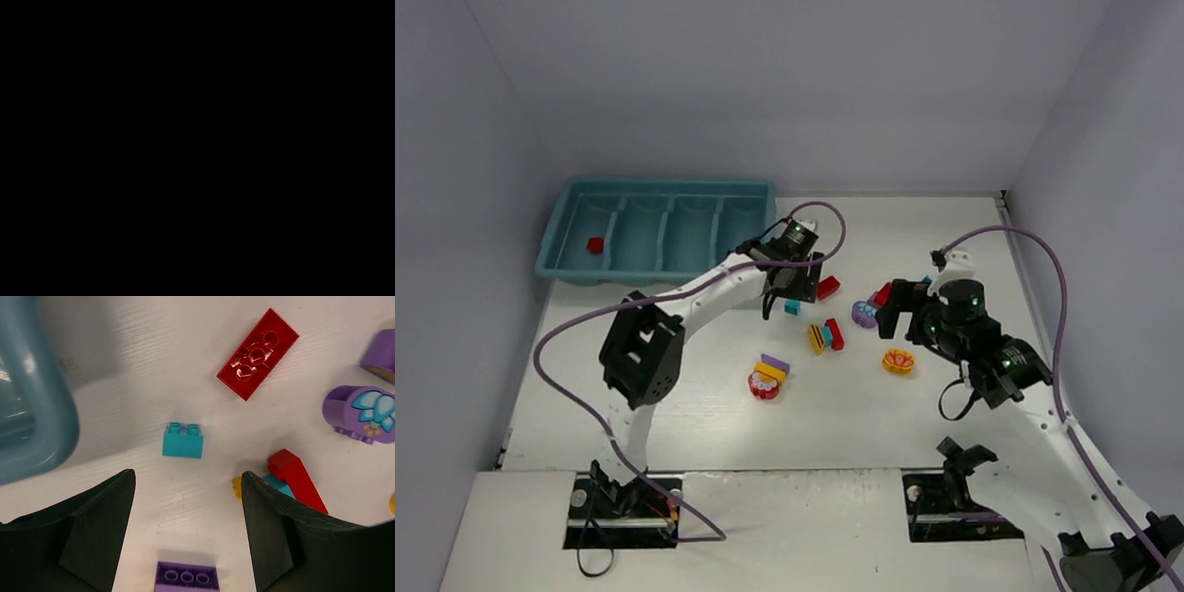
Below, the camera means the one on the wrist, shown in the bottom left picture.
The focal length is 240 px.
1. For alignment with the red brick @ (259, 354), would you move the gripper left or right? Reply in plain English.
The red brick @ (259, 354) lies to the gripper's right.
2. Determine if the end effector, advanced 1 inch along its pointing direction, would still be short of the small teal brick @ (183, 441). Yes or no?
Yes.
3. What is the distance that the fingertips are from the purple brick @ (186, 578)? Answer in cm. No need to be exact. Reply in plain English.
From the end effector fingertips to the purple brick @ (186, 578) it is 15 centimeters.
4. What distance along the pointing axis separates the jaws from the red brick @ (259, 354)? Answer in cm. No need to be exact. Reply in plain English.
Measured along the approach axis, the fingertips are short of the red brick @ (259, 354) by 9 centimeters.
